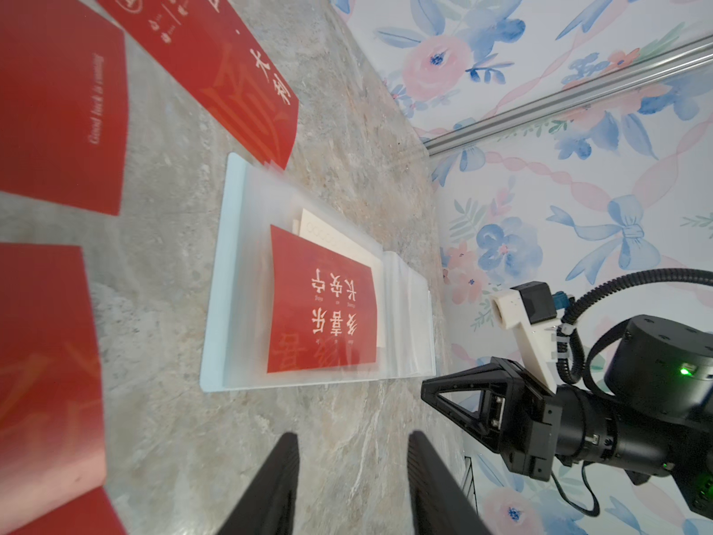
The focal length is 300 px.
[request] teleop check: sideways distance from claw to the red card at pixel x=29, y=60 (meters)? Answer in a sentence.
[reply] The horizontal offset in the image from the tool tip to the red card at pixel x=29, y=60 is 0.127 m to the left.
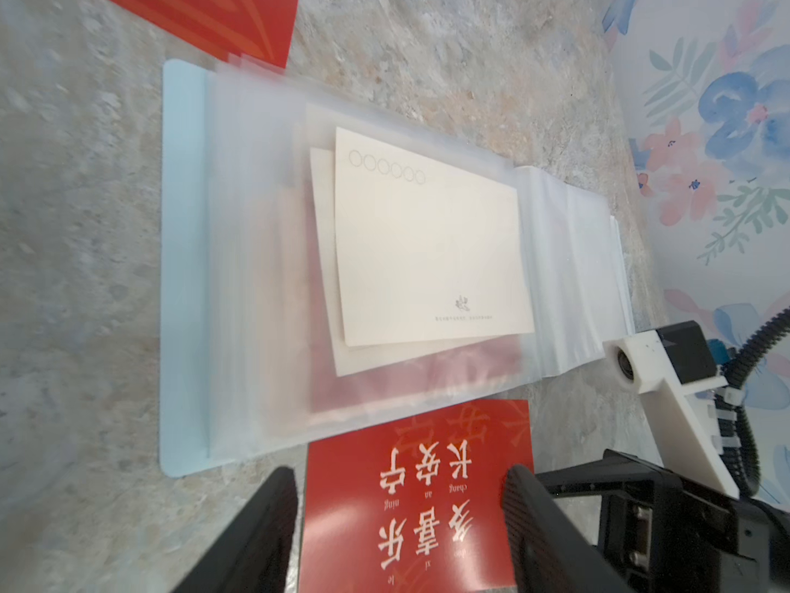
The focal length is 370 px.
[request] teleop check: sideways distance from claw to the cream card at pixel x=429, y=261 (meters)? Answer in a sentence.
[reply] The horizontal offset in the image from the tool tip to the cream card at pixel x=429, y=261 is 0.014 m to the right.
